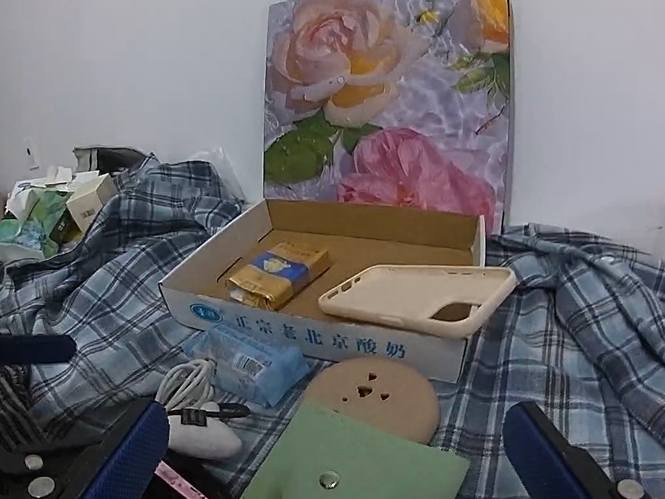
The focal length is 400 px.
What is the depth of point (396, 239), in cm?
40.2
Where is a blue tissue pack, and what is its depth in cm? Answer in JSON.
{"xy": [256, 370], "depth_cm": 23.4}
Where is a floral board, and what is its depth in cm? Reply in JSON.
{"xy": [386, 82], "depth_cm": 38.7}
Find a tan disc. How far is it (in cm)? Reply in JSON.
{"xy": [383, 393], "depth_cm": 22.3}
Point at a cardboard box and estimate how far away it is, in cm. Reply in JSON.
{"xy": [361, 235], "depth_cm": 41.5}
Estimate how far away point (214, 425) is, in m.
0.195
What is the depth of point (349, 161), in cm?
43.4
